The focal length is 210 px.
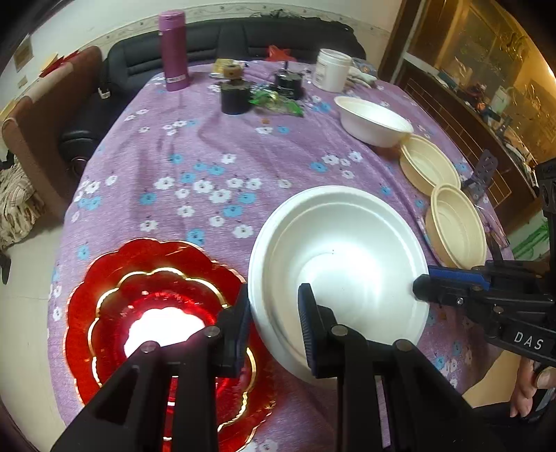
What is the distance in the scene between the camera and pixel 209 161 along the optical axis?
0.284 meters

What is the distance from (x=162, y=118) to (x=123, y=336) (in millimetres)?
377

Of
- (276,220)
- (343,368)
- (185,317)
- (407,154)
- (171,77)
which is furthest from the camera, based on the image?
(171,77)

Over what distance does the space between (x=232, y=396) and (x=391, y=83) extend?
6.462 feet

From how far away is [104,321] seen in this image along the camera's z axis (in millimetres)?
147

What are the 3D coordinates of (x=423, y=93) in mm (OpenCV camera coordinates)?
(911, -878, 877)

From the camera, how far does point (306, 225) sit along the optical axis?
0.484ft

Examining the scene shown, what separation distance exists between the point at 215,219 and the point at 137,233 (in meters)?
0.096

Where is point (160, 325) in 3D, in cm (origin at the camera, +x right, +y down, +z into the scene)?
(-11.3, 8.8, 17.0)

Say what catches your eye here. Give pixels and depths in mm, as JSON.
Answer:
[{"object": "white foam bowl", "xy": [342, 275], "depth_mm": 162}, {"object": "red scalloped plate", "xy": [115, 306], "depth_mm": 157}]

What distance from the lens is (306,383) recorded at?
16.3 centimetres

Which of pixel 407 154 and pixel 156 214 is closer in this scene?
pixel 156 214

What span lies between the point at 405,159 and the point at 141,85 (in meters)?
1.523

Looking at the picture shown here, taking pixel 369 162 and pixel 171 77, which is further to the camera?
pixel 171 77

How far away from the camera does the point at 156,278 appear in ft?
0.572

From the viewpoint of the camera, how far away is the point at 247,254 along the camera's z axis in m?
0.225

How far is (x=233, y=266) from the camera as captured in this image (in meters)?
0.217

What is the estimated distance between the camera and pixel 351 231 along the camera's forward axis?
16.1 centimetres
